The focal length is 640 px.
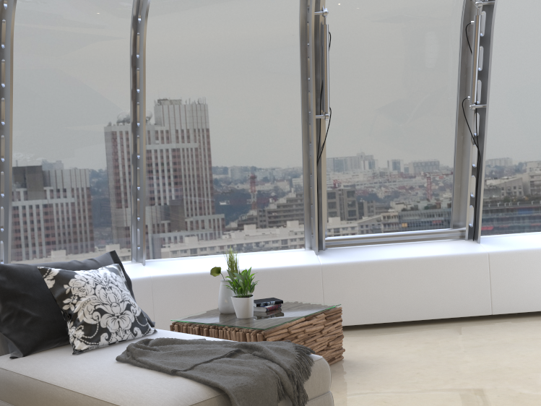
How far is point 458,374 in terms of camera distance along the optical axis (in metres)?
4.33

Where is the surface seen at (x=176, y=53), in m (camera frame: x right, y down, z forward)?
(-0.84, -1.33, 5.69)

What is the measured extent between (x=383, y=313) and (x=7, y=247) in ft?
10.9

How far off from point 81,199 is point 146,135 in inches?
32.8

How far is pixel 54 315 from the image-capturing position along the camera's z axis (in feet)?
12.4

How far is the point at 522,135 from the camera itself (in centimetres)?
624

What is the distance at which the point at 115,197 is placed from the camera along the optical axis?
5.90m

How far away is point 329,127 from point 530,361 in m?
2.66

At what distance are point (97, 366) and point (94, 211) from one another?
9.04 feet

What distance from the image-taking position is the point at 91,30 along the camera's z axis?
5.35m

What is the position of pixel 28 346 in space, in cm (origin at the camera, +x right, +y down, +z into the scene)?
(-140, 83, 363)

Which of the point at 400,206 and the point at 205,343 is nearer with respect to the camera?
the point at 205,343

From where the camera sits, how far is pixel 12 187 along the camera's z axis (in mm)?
5293

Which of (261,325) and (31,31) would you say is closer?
(261,325)

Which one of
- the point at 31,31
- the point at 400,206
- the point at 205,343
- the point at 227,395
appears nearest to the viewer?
the point at 227,395

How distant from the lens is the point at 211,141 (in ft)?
19.5

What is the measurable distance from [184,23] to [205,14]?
0.20 meters

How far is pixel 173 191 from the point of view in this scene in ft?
19.8

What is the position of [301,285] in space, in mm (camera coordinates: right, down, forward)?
(280, 751, 5820)

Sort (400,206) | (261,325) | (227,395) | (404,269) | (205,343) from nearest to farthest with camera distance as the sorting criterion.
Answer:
(227,395) → (205,343) → (261,325) → (404,269) → (400,206)

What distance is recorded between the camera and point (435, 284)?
5.92 m

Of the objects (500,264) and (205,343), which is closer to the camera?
(205,343)

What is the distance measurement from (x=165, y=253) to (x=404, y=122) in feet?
8.55
